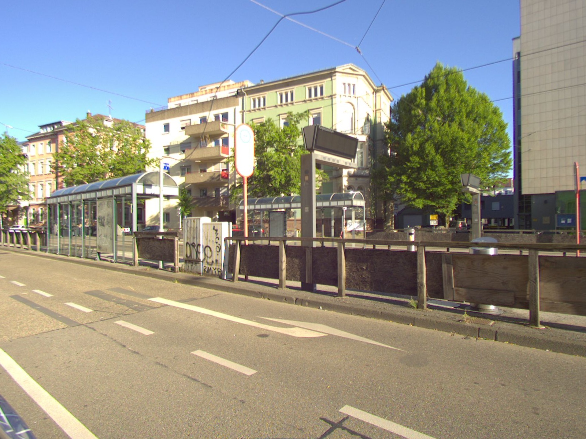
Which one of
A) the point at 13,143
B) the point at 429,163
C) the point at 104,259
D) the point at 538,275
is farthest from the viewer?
the point at 13,143

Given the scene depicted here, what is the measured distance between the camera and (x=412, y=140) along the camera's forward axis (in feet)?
102

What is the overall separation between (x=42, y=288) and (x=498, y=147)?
33.9m

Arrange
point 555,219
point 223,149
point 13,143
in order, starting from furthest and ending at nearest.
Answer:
point 13,143 > point 223,149 > point 555,219

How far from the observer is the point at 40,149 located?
5848cm

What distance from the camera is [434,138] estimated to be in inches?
1137

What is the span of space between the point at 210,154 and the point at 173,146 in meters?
7.46

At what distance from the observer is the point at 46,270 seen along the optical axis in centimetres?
1147

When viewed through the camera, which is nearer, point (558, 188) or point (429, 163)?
point (429, 163)

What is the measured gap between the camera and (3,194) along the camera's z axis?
53.6 metres

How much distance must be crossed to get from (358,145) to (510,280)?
4432 millimetres

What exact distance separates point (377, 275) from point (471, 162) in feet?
90.3

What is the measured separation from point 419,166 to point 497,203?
4456 centimetres

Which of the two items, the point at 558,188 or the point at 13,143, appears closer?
the point at 558,188

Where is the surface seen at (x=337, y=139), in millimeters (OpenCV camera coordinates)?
(922, -1629, 7701)

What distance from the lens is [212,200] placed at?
40430mm

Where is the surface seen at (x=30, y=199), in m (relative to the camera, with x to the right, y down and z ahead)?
(-41.58, -3.02, 56.74)

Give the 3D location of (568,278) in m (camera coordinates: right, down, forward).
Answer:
(3.32, 0.69, 4.50)

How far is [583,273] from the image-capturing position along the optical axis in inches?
174

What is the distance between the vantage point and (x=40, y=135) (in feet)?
197

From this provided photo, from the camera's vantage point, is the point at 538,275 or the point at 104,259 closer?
the point at 538,275

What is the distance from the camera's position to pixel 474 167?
2954 cm

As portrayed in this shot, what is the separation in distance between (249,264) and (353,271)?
2.69 m
